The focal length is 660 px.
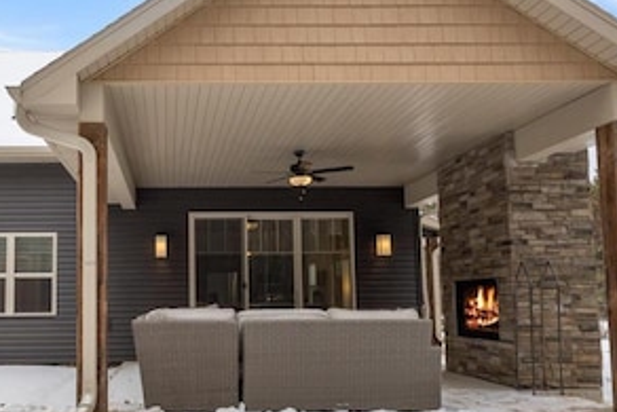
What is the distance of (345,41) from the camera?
17.4 feet

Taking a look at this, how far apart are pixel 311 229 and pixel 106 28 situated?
5.71 metres

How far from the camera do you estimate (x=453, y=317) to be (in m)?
8.71

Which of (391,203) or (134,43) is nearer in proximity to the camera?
(134,43)

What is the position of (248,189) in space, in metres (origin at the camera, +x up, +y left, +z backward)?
(0.24, 0.92, -9.74)

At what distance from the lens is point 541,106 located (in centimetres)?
647

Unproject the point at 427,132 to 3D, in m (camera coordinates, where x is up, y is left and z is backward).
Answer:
(0.74, -1.16, -7.14)

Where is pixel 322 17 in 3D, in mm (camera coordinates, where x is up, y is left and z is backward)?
(1441, -71, -5277)

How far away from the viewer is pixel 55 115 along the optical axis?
16.3 ft

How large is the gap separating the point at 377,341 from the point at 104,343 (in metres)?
2.18

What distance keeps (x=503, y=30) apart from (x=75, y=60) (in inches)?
130

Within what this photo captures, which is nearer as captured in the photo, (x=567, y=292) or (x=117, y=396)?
(x=117, y=396)

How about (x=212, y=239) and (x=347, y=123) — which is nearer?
(x=347, y=123)

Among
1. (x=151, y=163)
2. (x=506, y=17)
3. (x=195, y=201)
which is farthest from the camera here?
(x=195, y=201)

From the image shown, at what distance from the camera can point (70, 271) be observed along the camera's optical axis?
8.70 m

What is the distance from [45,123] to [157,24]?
47.0 inches

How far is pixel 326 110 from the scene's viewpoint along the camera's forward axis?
20.2ft

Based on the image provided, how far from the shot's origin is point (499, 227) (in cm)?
742

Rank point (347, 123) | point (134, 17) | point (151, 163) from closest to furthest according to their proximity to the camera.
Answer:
point (134, 17) < point (347, 123) < point (151, 163)

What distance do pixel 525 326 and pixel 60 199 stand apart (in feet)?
19.8

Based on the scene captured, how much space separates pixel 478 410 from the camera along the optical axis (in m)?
5.67

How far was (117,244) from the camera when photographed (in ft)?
30.5

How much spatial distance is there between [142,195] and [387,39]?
17.2 feet
